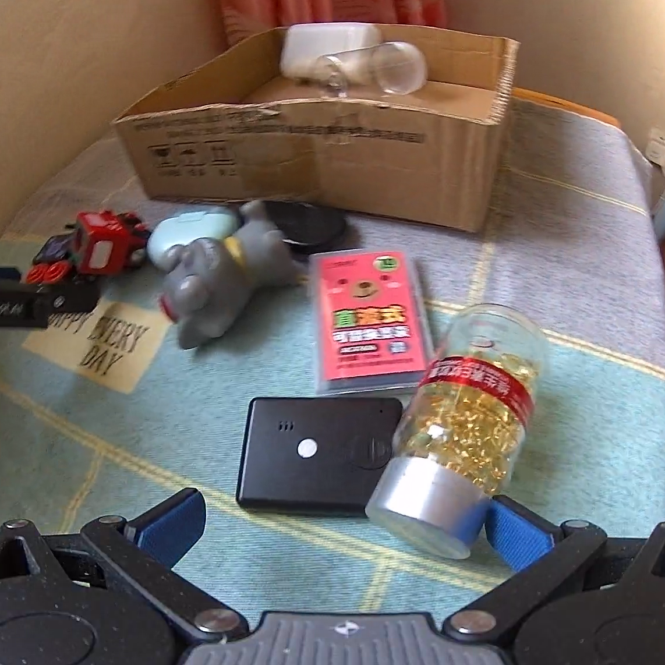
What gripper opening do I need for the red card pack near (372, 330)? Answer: around 0.052 meters
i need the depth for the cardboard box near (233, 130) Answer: around 0.215 meters
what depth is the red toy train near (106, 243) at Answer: around 0.216 meters
